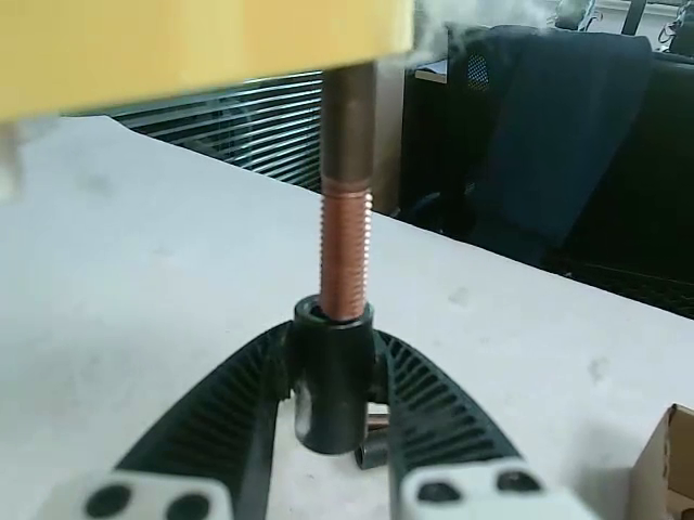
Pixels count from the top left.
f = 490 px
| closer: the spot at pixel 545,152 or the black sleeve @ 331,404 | black sleeve @ 331,404 |
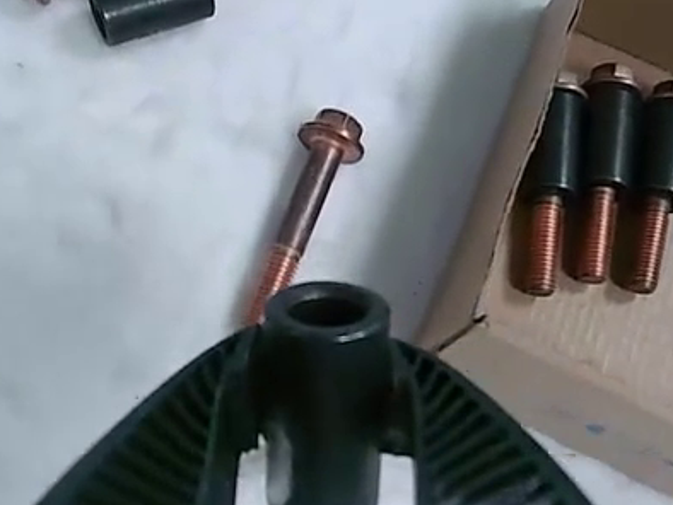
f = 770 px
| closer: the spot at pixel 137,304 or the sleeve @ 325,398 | sleeve @ 325,398 |
